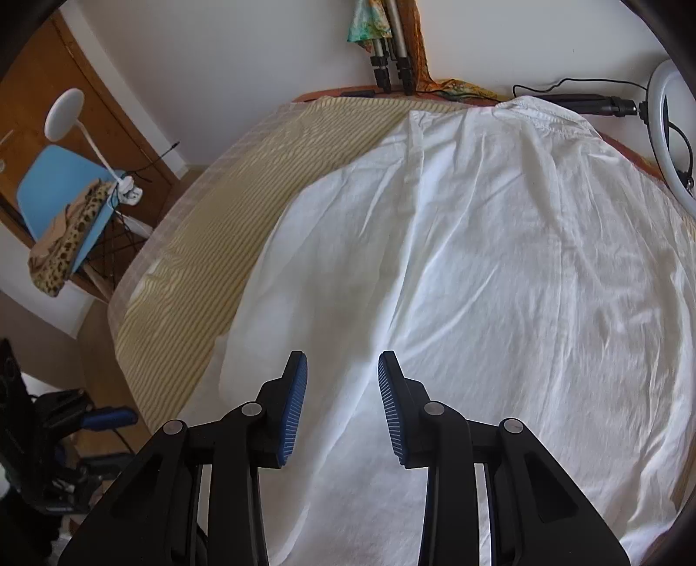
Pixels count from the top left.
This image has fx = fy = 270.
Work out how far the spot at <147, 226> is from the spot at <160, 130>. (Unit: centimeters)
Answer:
The segment joining the spot at <147, 226> and the spot at <160, 130> has a length of 88.5 centimeters.
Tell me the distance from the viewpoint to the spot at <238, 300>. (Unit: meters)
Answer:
Seen from the camera, the spot at <238, 300> lies at a depth of 0.224 meters.
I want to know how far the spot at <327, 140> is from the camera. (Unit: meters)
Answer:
Looking through the camera, the spot at <327, 140> is about 0.319 meters away.
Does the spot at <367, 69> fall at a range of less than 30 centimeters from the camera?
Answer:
no
